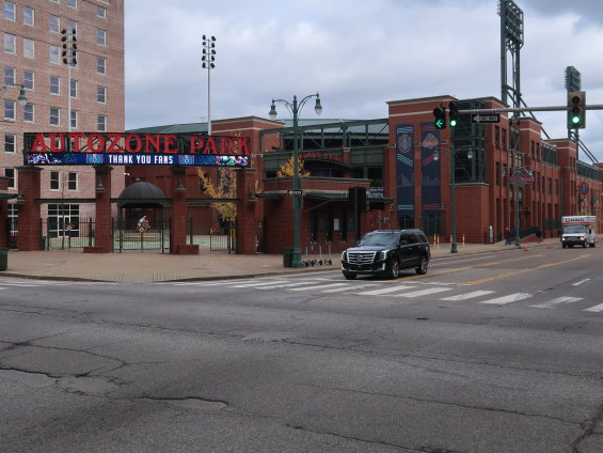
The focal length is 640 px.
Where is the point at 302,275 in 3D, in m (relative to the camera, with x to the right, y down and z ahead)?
(0.04, 2.06, 27.21)

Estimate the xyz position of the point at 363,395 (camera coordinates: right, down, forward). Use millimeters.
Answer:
(728, 1991, 7570)

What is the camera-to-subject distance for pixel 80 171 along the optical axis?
208 ft

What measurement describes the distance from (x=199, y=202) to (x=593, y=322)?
28504 millimetres

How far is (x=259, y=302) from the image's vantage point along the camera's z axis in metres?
16.3

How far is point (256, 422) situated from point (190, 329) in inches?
229

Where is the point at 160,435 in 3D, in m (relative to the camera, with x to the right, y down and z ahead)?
(-1.35, 2.00, 6.16)

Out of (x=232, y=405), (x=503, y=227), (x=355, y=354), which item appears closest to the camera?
(x=232, y=405)

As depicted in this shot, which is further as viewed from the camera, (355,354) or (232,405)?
(355,354)

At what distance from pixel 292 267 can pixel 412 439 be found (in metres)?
24.1

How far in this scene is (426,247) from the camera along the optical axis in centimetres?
2724

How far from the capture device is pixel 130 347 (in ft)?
34.0

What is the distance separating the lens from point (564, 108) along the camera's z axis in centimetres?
2091

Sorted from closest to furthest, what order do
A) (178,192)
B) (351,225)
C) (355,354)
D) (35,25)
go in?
(355,354), (178,192), (351,225), (35,25)

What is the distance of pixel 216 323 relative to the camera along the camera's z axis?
1286 centimetres

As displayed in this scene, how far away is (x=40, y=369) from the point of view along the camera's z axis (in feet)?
29.3

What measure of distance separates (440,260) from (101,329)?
29770mm

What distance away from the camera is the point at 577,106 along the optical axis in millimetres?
20553

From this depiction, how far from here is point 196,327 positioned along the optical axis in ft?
40.4

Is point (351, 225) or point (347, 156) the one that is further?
point (347, 156)

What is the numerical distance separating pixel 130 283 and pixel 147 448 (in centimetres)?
1745

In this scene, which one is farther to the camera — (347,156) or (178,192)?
(347,156)

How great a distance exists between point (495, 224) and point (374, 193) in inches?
1413
